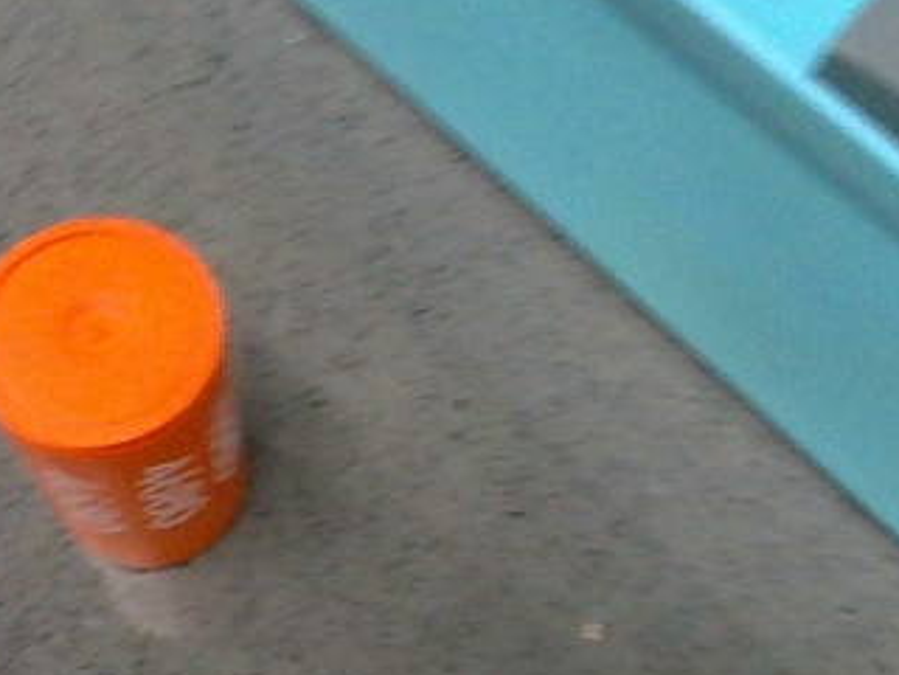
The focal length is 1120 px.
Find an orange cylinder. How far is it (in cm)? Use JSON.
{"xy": [94, 338], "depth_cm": 19.5}
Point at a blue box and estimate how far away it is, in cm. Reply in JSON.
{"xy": [619, 57], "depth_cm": 22.5}
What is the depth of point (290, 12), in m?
0.329
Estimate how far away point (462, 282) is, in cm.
29.6
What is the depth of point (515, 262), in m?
0.299
